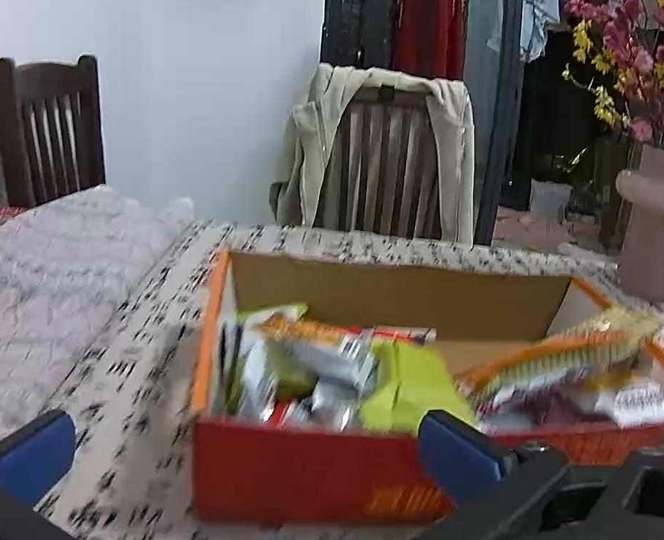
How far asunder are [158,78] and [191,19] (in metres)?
0.24

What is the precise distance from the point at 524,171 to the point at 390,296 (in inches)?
133.67

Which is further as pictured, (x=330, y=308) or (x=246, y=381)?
(x=330, y=308)

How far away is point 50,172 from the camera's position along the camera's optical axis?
36.54 inches

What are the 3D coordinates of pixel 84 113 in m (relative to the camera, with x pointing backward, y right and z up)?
(-1.075, -0.541, 0.355)

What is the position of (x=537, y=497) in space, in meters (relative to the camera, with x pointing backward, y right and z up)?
(-0.080, 0.036, -0.037)

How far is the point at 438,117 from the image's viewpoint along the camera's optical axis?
4.545 ft

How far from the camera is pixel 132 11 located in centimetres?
135.9

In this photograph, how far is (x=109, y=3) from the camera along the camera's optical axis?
118.6 cm

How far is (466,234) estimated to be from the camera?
4.870 ft

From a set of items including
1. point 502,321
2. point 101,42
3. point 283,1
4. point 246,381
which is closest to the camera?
point 246,381

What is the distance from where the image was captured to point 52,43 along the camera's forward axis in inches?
36.34

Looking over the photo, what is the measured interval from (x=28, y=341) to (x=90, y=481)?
14.7 centimetres

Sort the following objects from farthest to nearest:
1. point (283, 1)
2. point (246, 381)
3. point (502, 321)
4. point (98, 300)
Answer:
1. point (283, 1)
2. point (502, 321)
3. point (98, 300)
4. point (246, 381)

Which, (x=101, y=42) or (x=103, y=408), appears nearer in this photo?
(x=103, y=408)

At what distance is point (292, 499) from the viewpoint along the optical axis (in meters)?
0.24

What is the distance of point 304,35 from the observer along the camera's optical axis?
1.85m

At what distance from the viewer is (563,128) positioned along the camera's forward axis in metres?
3.40

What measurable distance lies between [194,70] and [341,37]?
0.57m

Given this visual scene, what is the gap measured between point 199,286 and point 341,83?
1.00 meters

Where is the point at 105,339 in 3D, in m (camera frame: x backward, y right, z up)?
(-0.401, -0.180, -0.055)

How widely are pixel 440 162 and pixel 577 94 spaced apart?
2.48 meters
